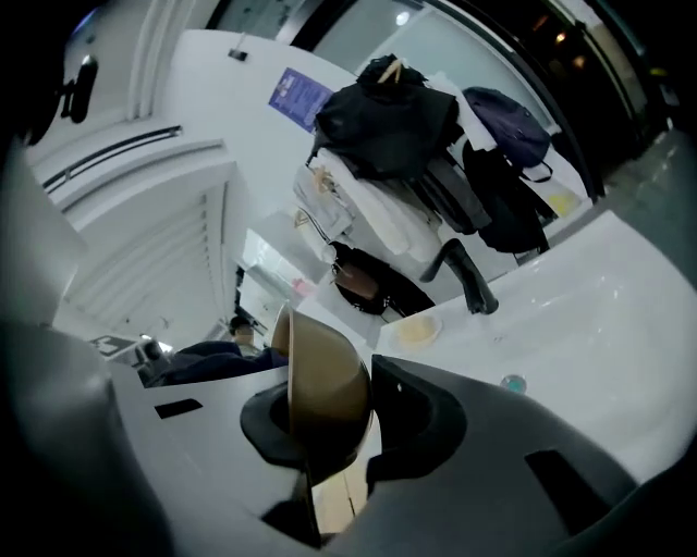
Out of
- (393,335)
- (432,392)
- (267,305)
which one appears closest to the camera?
(432,392)

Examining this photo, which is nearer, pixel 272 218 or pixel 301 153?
pixel 301 153

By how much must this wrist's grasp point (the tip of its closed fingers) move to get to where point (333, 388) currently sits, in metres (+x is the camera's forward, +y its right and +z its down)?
(-0.026, -0.006, 0.009)

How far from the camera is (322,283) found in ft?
3.565

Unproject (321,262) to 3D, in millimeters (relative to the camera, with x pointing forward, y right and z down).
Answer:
(1240, -273, -113)

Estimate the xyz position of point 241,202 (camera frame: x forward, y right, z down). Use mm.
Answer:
(1351, -1153, -741)

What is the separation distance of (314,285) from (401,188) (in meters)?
0.813

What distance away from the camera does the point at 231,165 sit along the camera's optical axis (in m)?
1.089

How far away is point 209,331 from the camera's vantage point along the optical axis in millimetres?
3987

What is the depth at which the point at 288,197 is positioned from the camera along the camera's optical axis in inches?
45.19

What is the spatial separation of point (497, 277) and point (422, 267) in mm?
571

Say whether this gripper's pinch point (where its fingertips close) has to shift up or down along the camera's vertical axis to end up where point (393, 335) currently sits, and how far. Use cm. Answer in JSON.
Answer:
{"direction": "down", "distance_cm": 12.0}

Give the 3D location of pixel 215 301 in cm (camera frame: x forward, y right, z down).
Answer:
(335.0, -357.5, 61.6)

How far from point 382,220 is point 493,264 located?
35.47 inches

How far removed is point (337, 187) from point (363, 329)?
916mm

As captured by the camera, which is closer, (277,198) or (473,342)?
(473,342)

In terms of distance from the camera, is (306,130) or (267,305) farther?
(267,305)

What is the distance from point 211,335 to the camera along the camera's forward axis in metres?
3.984

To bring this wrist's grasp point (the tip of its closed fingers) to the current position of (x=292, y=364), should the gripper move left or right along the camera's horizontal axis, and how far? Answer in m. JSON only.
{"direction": "left", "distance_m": 0.026}

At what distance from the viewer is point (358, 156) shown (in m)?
0.539

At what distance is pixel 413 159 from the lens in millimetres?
444

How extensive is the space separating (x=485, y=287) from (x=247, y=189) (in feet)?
5.804

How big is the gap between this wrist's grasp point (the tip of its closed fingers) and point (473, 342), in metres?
0.297

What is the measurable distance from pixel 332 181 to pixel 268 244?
24.31 inches

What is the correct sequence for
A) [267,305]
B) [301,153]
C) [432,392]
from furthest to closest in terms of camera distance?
1. [267,305]
2. [301,153]
3. [432,392]

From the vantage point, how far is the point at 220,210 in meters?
1.442

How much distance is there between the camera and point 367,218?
651 millimetres
